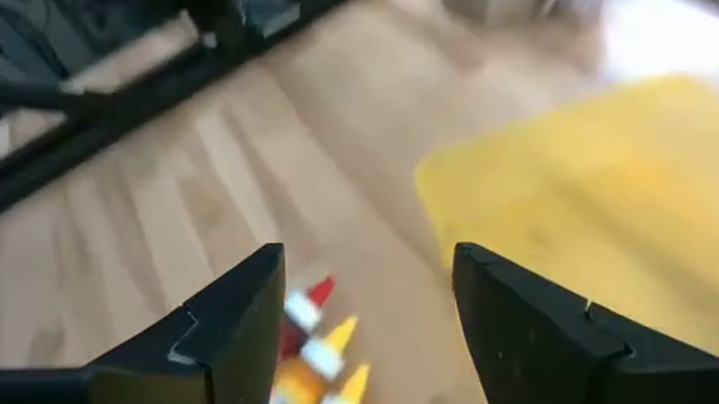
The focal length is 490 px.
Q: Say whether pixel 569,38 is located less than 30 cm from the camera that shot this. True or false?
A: false
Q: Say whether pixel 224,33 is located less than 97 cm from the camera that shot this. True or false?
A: true
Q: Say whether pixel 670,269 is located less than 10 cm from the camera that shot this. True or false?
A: false
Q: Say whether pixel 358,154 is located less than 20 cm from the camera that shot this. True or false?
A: false
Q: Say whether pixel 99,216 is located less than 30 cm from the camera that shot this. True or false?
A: false
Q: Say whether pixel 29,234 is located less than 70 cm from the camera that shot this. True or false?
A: true
